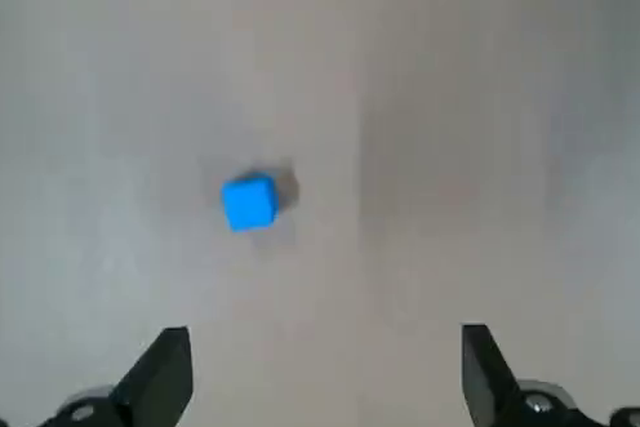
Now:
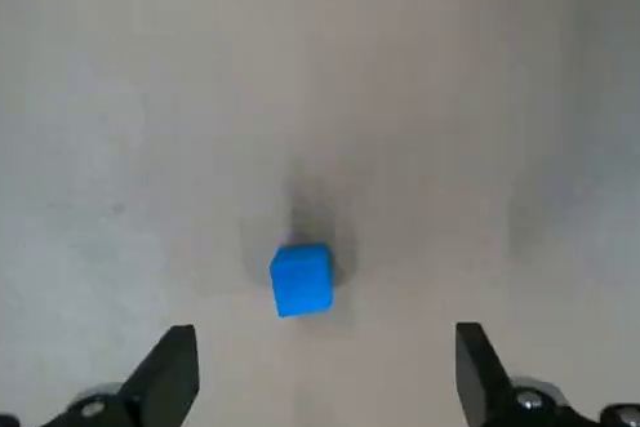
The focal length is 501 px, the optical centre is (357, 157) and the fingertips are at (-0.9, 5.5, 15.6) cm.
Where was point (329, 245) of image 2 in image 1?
[274, 178]
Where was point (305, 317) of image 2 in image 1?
[253, 231]
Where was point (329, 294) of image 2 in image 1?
[272, 215]
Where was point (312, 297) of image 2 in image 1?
[255, 212]
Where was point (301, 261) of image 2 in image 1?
[246, 191]
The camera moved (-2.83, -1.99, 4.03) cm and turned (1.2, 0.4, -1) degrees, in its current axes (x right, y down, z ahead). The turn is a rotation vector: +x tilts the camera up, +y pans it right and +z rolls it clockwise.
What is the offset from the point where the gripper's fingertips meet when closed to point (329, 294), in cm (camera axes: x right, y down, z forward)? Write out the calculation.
In image 1: (272, 215)
Lens distortion: small
With the camera's turn undone = (272, 215) rotated by (-1.2, -0.4, 1) degrees = (267, 224)
Shift in y = 224 - 294 = -70 px
Pixels from centre = 224 - 157 = 67 px
Depth = (focal length * move down - pixels from centre * move ahead) / shift = (501 * (-1.99) - 67 * 4.03) / (-70) = (-996.99 - 270.01) / (-70) = -1267 / (-70) = 18.1 cm
Right of the camera = (x - centre x) * depth / focal length = (329 - 357) * 18.1 / 501 = -1.0 cm
Down from the camera = (y - centre y) * depth / focal length = (294 - 157) * 18.1 / 501 = 4.9 cm
Offset = (right, down, depth) - fingertips = (-1.0, 4.9, 18.1) - (-0.9, 5.5, 15.6) = (-0.1, -0.6, 2.5) cm
If I closed now, would that point be between the fingertips? no
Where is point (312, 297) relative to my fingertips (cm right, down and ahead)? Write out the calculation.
In image 1: (255, 212)
Lens distortion: small
With the camera's turn undone = (255, 212) rotated by (-1.2, -0.4, 1) degrees = (250, 221)
Shift in y = 221 - 297 = -76 px
Pixels from centre = 221 - 157 = 64 px
Depth = (focal length * move down - pixels from centre * move ahead) / shift = (501 * (-1.99) - 64 * 4.03) / (-76) = (-996.99 - 257.92) / (-76) = -1254.91 / (-76) = 16.5 cm
Right of the camera = (x - centre x) * depth / focal length = (312 - 357) * 16.5 / 501 = -1.5 cm
Down from the camera = (y - centre y) * depth / focal length = (297 - 157) * 16.5 / 501 = 4.6 cm
Offset = (right, down, depth) - fingertips = (-1.5, 4.6, 16.5) - (-0.9, 5.5, 15.6) = (-0.6, -0.9, 0.9) cm
If I closed now, would that point be between the fingertips? maybe
